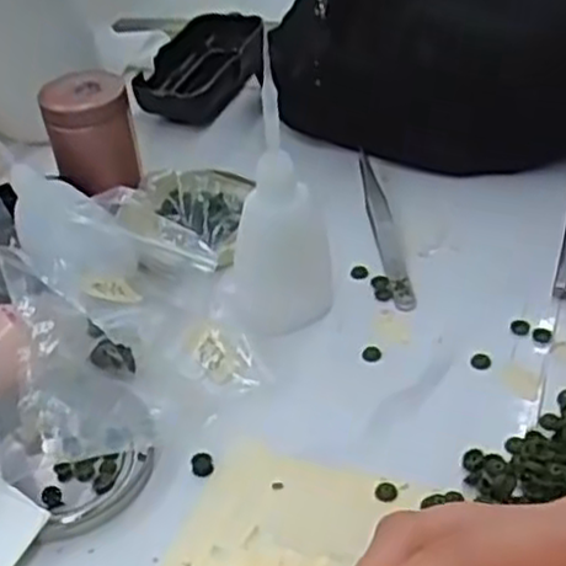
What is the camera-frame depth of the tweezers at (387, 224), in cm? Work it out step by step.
Opposite edges: (361, 151), (408, 311)
True size across the line of sight ≈ 8.5 cm
Size in the image = sqrt((408 - 361)^2 + (311 - 151)^2) = 167 px
Focal length ≈ 870 px
Depth = focal length * true size / size in the image = 870 * 8.5 / 167 = 44.3 cm
